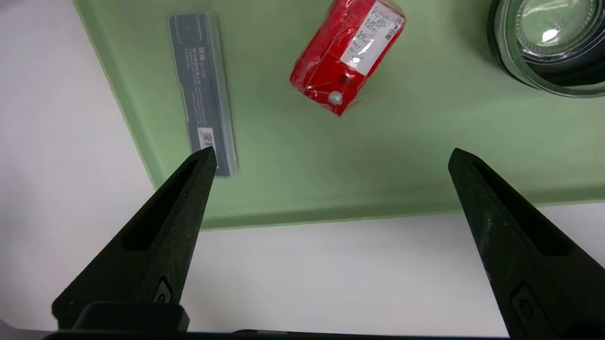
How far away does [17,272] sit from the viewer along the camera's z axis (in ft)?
1.390

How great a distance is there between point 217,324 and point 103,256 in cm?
33.1

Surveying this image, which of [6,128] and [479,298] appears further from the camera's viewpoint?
[6,128]

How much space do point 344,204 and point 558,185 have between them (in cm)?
14.8

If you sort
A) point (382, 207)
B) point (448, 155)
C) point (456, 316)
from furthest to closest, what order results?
point (456, 316)
point (382, 207)
point (448, 155)

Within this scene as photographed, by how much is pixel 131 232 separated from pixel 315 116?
0.564ft

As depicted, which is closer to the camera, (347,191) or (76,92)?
(347,191)

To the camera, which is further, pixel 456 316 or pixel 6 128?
pixel 6 128

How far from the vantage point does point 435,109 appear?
0.683 feet

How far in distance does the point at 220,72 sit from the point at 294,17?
0.066 m

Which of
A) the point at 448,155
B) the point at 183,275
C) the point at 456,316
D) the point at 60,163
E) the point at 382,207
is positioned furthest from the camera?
the point at 60,163

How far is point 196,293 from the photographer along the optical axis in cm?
34.4

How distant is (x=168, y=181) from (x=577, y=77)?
8.30 inches

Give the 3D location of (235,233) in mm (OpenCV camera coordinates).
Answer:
(-67, 60, 296)

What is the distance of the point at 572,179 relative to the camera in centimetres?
20.2

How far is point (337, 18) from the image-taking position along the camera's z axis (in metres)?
0.119

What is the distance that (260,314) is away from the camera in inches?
12.99

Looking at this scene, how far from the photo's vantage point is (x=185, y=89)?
234mm

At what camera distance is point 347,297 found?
0.952 ft

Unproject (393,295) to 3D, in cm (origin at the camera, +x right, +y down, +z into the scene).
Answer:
(7.9, 11.1, 27.5)

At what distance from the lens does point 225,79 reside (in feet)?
0.780

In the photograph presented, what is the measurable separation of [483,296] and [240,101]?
0.254 m

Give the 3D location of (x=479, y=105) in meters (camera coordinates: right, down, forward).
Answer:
(0.114, -0.044, 0.200)
